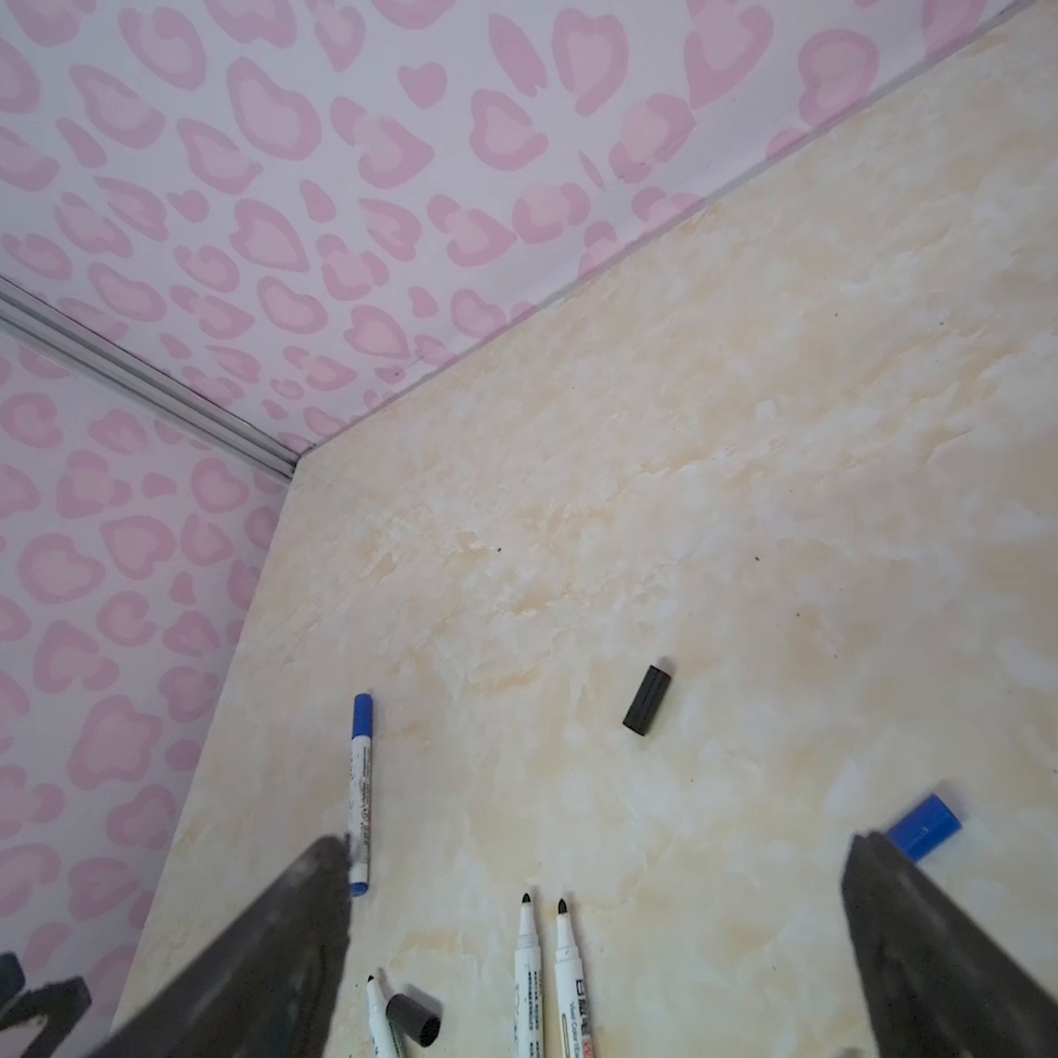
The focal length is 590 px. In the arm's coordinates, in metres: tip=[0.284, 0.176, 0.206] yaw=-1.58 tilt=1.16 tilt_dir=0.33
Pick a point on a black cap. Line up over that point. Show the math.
Black cap: pixel (408, 1016)
Spot straight below the gripper: (903, 910)
Gap right in the picture: about -0.269 m
Gap up in the picture: about -0.039 m
Picture right, in the arm's axes = (cos(yaw), sin(yaw)) = (cos(-1.58), sin(-1.58)) = (-0.009, -1.000)
Picture up, in the arm's axes = (-sin(yaw), cos(yaw)) = (1.000, -0.009)
Move = gap right * picture right + gap up * picture up = -0.269 * (-0.009, -1.000) + (-0.039) * (1.000, -0.009) = (-0.037, 0.269) m
Target = tip + move = (0.284, 0.176) + (-0.037, 0.269) = (0.247, 0.445) m
Distance to move = sqrt((-0.037)^2 + 0.269^2) = 0.272 m
Lined up before moving (within 0.02 m)? 0.272 >= 0.02, so no
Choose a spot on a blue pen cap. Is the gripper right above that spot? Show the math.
Blue pen cap: pixel (361, 699)
Spot straight below the gripper: (903, 910)
Gap right in the picture: about -0.365 m
Gap up in the picture: about 0.148 m
Picture right, in the arm's axes = (cos(yaw), sin(yaw)) = (cos(-1.58), sin(-1.58)) = (-0.009, -1.000)
Picture up, in the arm's axes = (-sin(yaw), cos(yaw)) = (1.000, -0.009)
Move = gap right * picture right + gap up * picture up = -0.365 * (-0.009, -1.000) + 0.148 * (1.000, -0.009) = (0.151, 0.364) m
Target = tip + move = (0.284, 0.176) + (0.151, 0.364) = (0.435, 0.540) m
Distance to move = sqrt(0.151^2 + 0.364^2) = 0.394 m
Lined up (within 0.02 m)? 0.394 >= 0.02, so no
